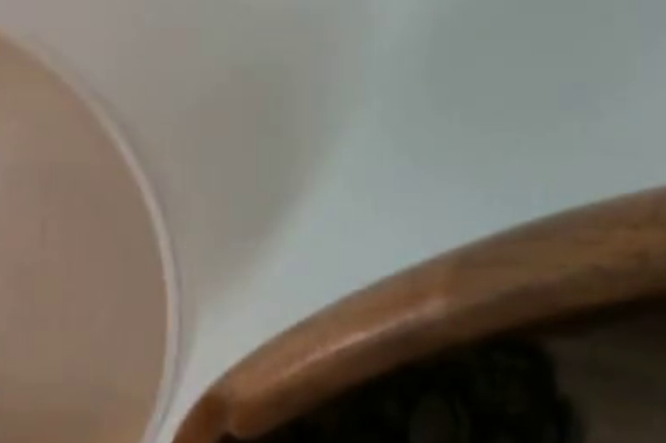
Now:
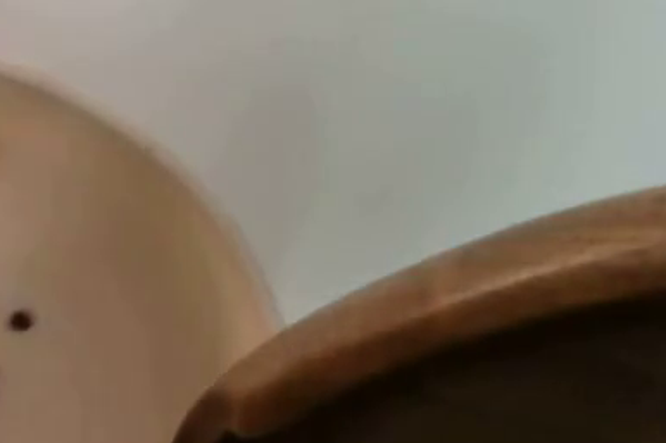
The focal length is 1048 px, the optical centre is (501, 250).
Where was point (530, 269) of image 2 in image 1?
moved
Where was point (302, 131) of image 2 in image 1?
out of view
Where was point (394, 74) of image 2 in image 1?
out of view
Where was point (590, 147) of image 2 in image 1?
out of view
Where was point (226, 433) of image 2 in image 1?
on the gripper
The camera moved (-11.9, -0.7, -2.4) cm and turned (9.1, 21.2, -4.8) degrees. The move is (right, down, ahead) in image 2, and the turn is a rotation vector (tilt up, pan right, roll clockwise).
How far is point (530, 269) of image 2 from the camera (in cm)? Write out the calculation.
Same point in image 1: it moved, so can't triangulate
Estimated depth ≈ 9.8 cm
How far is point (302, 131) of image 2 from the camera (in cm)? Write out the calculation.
Same point in image 1: out of view, so can't triangulate
Estimated depth ≈ 35.4 cm
